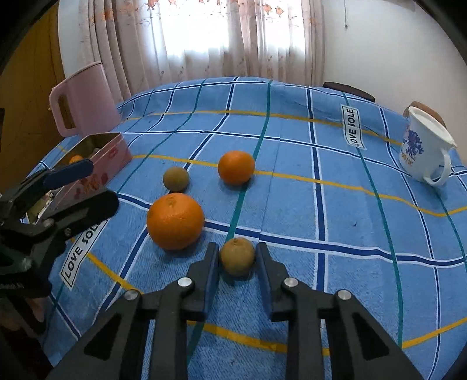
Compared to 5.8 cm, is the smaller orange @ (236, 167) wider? No
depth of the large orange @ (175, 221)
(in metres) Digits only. 0.121
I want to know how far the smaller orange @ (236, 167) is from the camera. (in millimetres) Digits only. 168
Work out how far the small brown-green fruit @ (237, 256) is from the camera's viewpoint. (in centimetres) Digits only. 11.1
